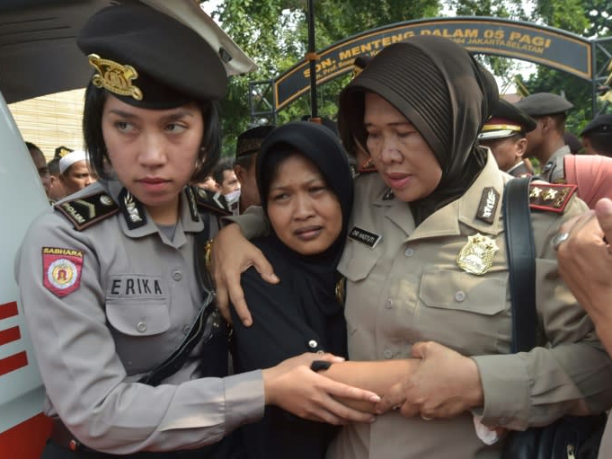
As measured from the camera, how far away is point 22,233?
1.43 meters

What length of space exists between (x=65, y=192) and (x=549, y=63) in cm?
718

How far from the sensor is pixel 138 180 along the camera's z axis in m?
1.44

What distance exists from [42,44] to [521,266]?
2.72 m

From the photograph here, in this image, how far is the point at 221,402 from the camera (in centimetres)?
133

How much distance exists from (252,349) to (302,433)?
0.93 feet

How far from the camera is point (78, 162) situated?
4460 millimetres

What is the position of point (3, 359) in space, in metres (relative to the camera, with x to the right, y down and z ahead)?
(-0.72, 0.31, 1.31)

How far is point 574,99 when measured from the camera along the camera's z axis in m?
29.6

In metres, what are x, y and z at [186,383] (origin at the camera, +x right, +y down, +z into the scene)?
(-0.29, 0.38, 1.35)

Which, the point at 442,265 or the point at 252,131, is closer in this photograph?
the point at 442,265

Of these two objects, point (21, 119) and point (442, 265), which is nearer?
point (442, 265)

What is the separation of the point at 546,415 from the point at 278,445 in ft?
2.35

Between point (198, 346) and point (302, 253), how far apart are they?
426 millimetres

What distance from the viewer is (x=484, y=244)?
4.78ft

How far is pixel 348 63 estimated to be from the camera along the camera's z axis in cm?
929

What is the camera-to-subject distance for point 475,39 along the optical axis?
338 inches

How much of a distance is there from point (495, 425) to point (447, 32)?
27.1ft

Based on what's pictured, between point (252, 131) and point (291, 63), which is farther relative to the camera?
point (291, 63)

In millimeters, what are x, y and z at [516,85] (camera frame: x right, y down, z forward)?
(7759, -5305, 20379)

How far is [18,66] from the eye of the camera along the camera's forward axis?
3131 millimetres

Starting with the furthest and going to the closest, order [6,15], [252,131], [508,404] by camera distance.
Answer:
[252,131], [6,15], [508,404]

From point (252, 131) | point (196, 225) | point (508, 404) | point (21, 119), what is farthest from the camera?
point (21, 119)
